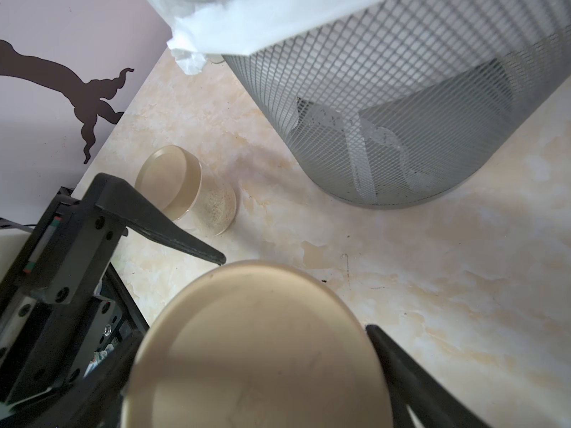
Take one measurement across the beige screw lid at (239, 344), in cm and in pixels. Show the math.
True size ≈ 8.0 cm
Opposite edges: (141, 344), (371, 344)
Size in the image = 371 - 141 = 230 px
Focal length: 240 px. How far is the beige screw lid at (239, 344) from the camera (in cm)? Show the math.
Distance = focal length * true size / size in the image = 240 * 8.0 / 230 = 8.3 cm
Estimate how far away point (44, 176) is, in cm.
57.6
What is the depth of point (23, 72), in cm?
47.6
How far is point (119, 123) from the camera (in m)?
0.574
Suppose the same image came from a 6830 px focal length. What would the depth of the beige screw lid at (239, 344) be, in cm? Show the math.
Distance = focal length * true size / size in the image = 6830 * 8.0 / 230 = 237.6 cm
